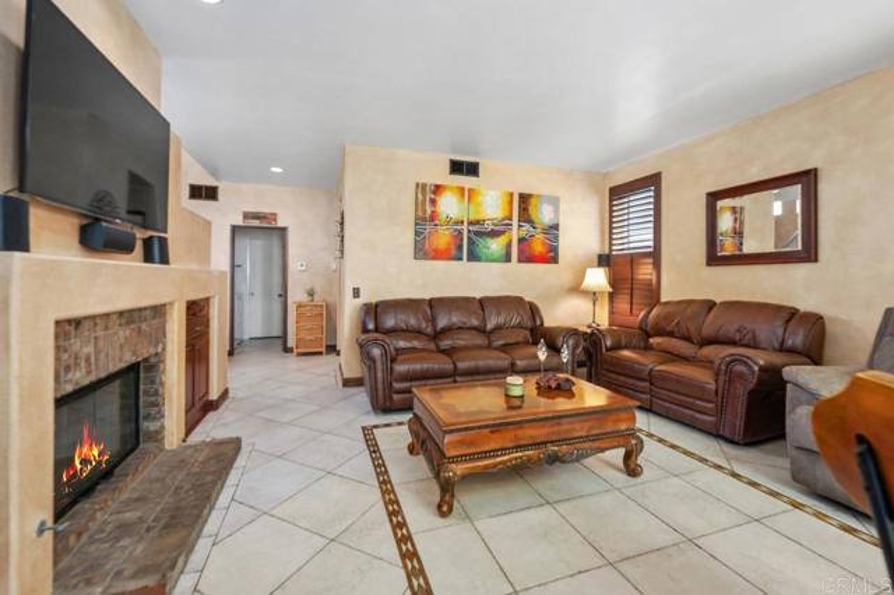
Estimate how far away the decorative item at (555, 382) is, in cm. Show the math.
Edge pixels: (535, 381), (574, 383)
Actual size ~ 27.8 cm
Size in the image = sqrt((574 - 535)**2 + (383 - 381)**2) = 39 px
Focal length ~ 350 px
Distance from the camera = focal length * actual size / size in the image = 350 * 27.8 / 39 = 249.5 cm
